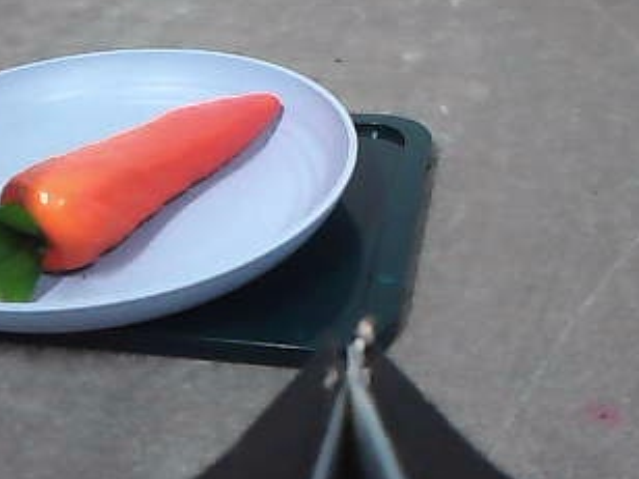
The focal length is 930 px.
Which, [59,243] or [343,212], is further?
[343,212]

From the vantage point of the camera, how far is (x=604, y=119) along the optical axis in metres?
0.44

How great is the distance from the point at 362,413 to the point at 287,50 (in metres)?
0.43

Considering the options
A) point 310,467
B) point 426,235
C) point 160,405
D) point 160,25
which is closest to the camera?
point 310,467

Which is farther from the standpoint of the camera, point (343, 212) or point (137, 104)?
point (137, 104)

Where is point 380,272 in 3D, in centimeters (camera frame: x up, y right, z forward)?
(-1.2, 2.2, 33.8)

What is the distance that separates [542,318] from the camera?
327mm

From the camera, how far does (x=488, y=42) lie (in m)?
0.52

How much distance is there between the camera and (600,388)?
29.8 centimetres

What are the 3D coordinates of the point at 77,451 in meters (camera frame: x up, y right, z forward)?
(-0.063, -0.072, 0.286)

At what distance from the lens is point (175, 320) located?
0.32 m

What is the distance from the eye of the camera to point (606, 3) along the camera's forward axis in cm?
56.1

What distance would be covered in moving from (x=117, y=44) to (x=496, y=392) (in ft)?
1.09

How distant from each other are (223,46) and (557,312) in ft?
0.91

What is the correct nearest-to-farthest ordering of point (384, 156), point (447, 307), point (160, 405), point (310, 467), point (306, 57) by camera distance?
point (310, 467) < point (160, 405) < point (447, 307) < point (384, 156) < point (306, 57)

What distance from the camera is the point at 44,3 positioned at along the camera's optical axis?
59.1 cm

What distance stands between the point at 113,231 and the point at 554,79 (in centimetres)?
25.5

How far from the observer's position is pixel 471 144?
428 mm

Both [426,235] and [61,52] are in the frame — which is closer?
[426,235]

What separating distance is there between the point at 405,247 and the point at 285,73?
11.5cm

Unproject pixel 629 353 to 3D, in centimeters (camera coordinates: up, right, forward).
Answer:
(-3.8, 10.3, 31.0)

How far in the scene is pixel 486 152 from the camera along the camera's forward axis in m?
0.42
